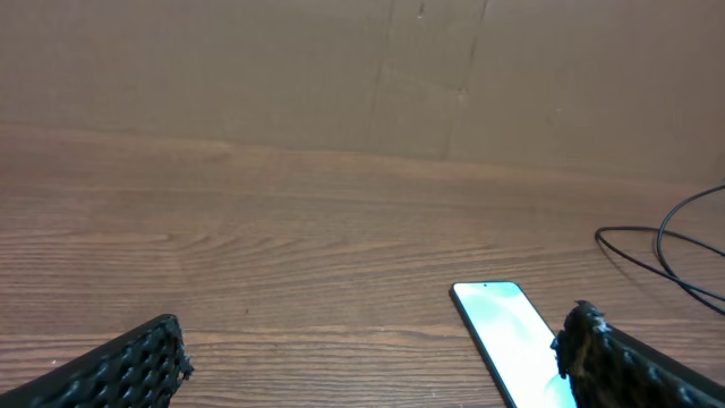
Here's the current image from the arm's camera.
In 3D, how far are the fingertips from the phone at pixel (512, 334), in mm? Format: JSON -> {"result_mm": 273}
